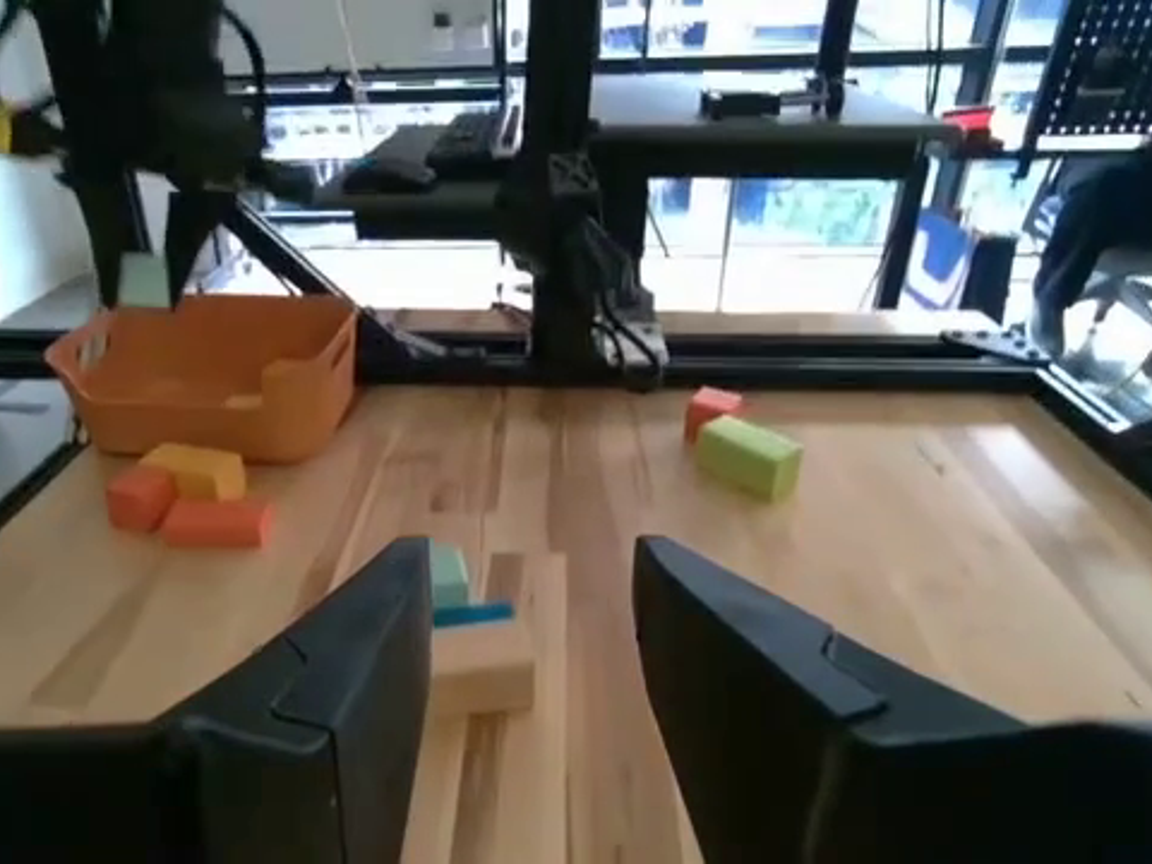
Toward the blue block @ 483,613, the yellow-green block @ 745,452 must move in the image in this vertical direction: down.
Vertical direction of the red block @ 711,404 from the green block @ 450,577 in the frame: up
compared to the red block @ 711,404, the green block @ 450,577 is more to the left in this shot.
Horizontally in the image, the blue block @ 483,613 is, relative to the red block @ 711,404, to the left.
